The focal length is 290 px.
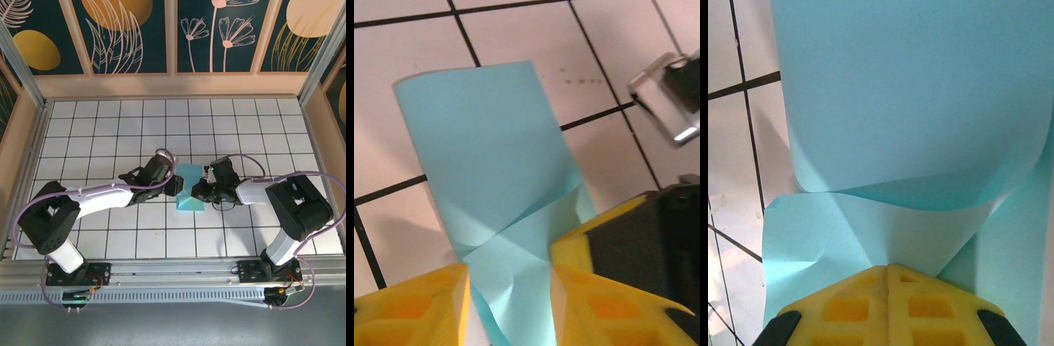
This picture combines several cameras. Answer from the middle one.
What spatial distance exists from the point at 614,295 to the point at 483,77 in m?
0.156

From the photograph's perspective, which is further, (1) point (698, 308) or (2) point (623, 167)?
(2) point (623, 167)

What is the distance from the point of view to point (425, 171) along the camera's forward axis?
6.21 inches

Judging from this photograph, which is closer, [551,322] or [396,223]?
[396,223]

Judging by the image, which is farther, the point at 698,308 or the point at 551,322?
the point at 551,322

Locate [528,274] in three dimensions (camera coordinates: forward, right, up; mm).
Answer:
(168, 0, -60)

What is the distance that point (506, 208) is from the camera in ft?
0.566

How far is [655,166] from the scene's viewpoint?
23.0 cm

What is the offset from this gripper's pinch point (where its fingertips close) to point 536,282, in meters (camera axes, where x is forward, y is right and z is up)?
(0.076, 0.012, -0.030)

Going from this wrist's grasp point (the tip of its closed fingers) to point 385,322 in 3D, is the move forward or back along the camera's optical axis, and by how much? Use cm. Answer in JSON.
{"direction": "back", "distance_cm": 3.6}

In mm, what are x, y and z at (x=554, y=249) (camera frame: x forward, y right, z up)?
(170, 16, -45)

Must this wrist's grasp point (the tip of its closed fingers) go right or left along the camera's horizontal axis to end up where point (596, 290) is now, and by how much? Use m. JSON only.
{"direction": "right", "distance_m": 0.024}

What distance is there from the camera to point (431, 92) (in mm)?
170

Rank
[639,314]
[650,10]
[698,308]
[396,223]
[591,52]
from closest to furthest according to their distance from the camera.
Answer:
[639,314]
[698,308]
[396,223]
[591,52]
[650,10]

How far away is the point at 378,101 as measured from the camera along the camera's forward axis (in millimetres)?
156

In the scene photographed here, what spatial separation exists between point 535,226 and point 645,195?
65 mm

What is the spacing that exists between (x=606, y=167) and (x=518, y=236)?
85 millimetres

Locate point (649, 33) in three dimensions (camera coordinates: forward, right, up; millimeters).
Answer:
(266, 110, 127)

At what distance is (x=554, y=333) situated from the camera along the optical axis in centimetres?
16.6

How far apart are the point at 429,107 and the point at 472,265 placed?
0.095 meters

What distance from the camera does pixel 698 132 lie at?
13.0 centimetres

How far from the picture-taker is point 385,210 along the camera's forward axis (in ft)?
0.475

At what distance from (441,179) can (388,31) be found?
0.318 feet

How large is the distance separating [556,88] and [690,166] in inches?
5.18

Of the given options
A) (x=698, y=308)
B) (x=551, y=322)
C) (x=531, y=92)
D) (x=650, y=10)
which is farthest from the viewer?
(x=650, y=10)

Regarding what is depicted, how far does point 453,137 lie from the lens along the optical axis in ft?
0.554

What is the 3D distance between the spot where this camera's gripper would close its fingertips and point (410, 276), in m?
0.076
